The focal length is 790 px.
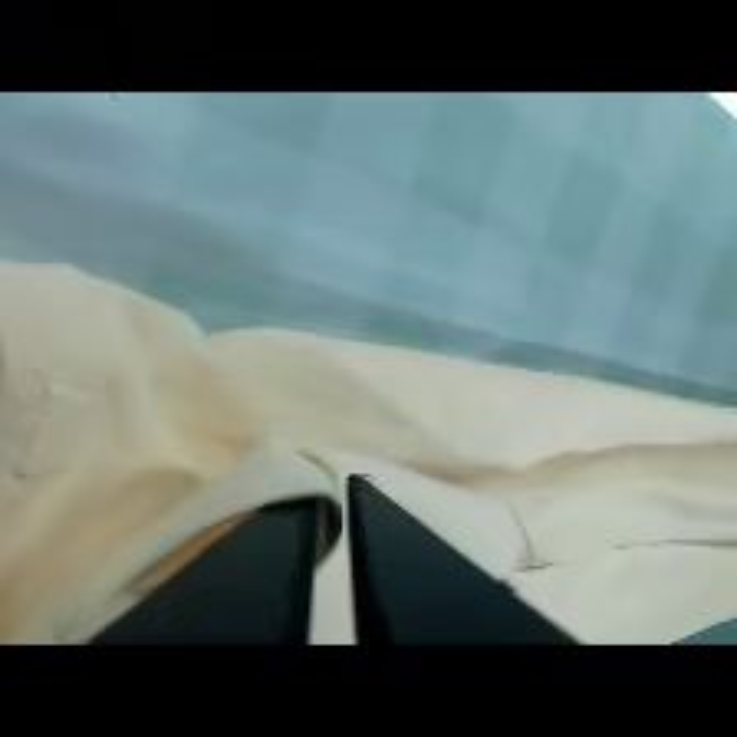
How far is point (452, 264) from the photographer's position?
288mm

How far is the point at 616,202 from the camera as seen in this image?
344 mm

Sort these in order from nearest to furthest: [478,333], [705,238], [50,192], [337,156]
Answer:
[50,192] → [337,156] → [478,333] → [705,238]

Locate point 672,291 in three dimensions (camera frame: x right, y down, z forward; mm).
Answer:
(167, -46, 400)

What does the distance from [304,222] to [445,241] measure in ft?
0.21

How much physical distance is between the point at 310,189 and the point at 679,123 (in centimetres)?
21.2

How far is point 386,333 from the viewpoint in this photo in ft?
0.91

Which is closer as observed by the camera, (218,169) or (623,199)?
(218,169)

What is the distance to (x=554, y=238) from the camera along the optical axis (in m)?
0.32

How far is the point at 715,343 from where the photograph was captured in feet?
1.48

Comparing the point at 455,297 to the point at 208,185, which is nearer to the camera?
the point at 208,185

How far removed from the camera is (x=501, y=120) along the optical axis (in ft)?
0.92

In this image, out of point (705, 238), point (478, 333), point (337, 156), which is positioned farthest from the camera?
point (705, 238)

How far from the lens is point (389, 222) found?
0.26m

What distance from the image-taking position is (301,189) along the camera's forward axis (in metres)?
0.23

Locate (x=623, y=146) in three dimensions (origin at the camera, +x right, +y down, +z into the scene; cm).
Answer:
(11.9, -10.0, 33.5)

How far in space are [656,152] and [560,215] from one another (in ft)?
0.23

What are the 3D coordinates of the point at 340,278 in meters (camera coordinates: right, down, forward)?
(-0.001, -0.033, 0.255)

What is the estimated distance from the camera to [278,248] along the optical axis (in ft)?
0.77

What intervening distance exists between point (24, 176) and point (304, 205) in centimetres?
8.2

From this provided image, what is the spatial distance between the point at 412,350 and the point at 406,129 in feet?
0.26
